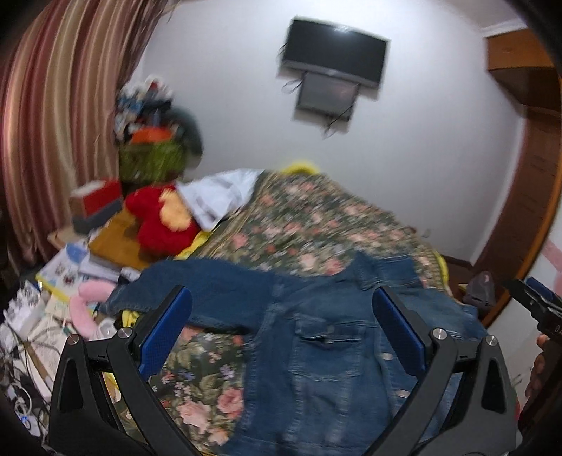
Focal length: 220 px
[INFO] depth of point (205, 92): 1.43m.
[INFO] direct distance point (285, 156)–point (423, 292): 1.42m.
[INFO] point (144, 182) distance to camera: 1.36m.
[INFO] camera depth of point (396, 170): 1.54m.
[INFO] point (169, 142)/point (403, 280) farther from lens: Point (169, 142).
